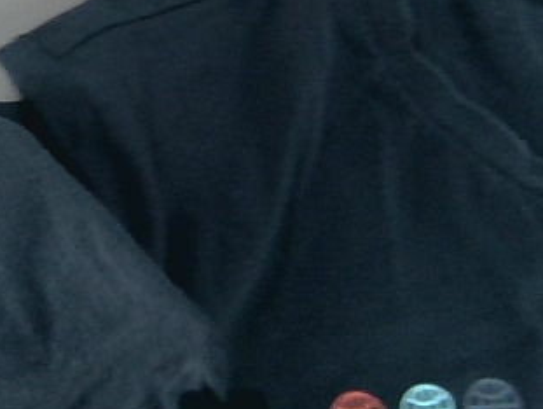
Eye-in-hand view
**Question:** Find the depth of the surface at [46, 334]. Answer in cm. A rough figure will do.
**Answer:** around 20 centimeters

**Question:** What is the distance between the camera and the surface at [411, 383] (cm)? A rough figure will do.
**Answer:** around 26 centimeters

**Question:** Find the depth of the surface at [397, 250]. Answer in cm. A rough figure will do.
**Answer:** around 26 centimeters

**Question:** Distance, the surface at [489, 11] to the surface at [46, 334] (cm)? A rough figure will do.
**Answer:** around 18 centimeters

**Question:** Looking at this photo, what's the depth of the surface at [355, 252] (cm)? A rough figure will do.
**Answer:** around 26 centimeters

**Question:** How far away from the viewer does the surface at [233, 149] sit (cm)? A rough figure will do.
**Answer:** around 25 centimeters

**Question:** How much is the distance from the surface at [397, 250] to the surface at [233, 149] (cm)? A rough figure will do.
**Answer:** around 6 centimeters

**Question:** please estimate depth for the surface at [489, 11]
Answer in cm. A rough figure will do.
**Answer:** around 27 centimeters

